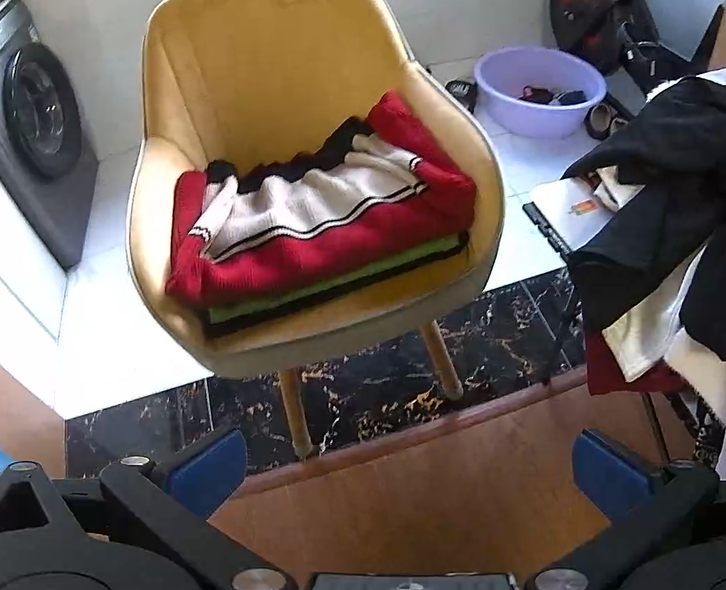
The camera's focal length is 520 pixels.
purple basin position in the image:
539,91
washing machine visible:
Yes
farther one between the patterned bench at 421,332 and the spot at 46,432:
Can't see any patterned bench
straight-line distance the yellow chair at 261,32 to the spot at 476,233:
20 inches
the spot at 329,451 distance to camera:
42 inches
